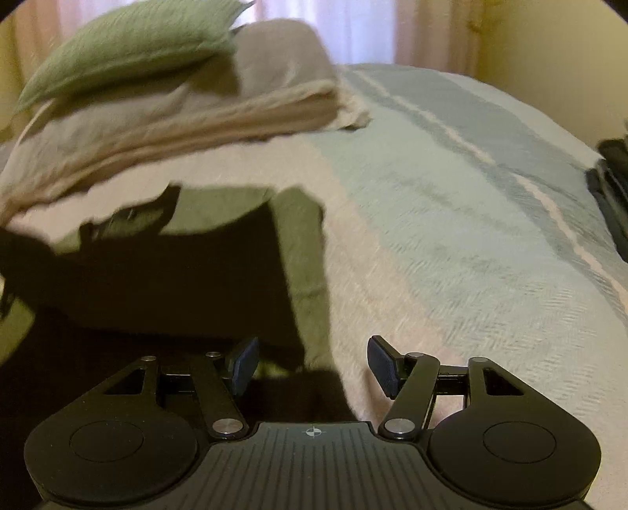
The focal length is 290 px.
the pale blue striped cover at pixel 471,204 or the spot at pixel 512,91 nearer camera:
pale blue striped cover at pixel 471,204
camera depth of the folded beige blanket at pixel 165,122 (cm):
38.4
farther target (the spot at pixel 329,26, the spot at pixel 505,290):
spot at pixel 329,26
